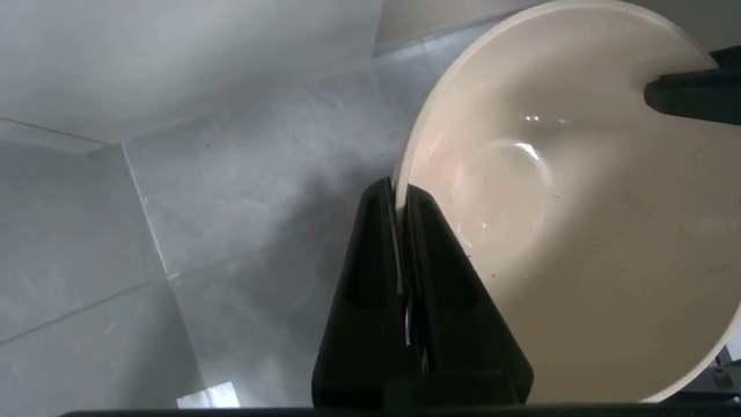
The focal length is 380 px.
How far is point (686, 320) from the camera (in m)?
0.134
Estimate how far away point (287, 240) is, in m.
0.656
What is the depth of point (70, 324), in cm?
42.5
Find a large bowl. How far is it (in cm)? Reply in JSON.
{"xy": [582, 184], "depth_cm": 17.0}
